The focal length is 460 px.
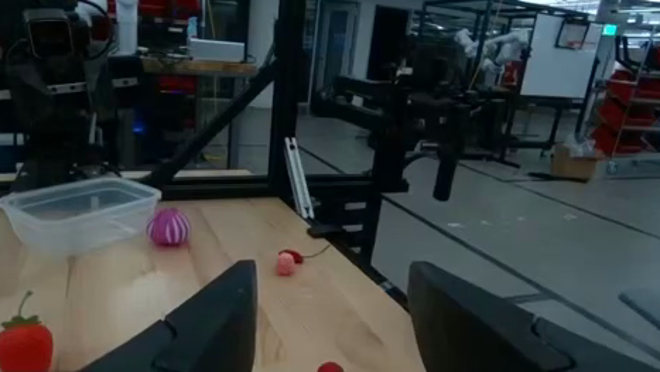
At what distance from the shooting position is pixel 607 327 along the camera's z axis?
2.029 m

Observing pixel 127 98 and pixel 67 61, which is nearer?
pixel 67 61

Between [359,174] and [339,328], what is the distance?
49.3 cm

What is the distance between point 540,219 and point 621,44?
2.385 m

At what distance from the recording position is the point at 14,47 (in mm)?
484

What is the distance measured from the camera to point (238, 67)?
239.4 cm

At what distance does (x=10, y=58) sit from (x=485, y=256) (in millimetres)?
2512

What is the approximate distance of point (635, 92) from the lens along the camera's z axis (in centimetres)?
442.9

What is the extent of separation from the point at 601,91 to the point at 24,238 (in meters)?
5.045

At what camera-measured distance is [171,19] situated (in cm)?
323.6

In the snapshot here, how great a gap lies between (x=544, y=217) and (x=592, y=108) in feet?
5.900

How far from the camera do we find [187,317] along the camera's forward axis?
7.2 centimetres

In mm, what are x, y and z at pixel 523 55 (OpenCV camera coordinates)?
(1755, -1182, 4370)

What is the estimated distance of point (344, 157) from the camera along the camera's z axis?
382.6cm

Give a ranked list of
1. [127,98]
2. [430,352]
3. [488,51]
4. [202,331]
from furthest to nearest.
1. [488,51]
2. [127,98]
3. [430,352]
4. [202,331]

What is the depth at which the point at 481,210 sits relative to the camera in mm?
3437

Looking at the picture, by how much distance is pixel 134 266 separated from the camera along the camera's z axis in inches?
20.06

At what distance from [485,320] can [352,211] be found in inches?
31.56

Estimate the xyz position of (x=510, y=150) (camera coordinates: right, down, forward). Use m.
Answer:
(1.909, -0.369, 5.044)

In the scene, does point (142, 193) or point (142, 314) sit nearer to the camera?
point (142, 314)

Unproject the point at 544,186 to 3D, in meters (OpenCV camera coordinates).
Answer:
(1.936, 0.006, 4.307)

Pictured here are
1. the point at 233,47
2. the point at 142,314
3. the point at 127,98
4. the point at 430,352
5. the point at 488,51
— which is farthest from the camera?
the point at 488,51

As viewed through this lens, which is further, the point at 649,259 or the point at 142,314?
the point at 649,259
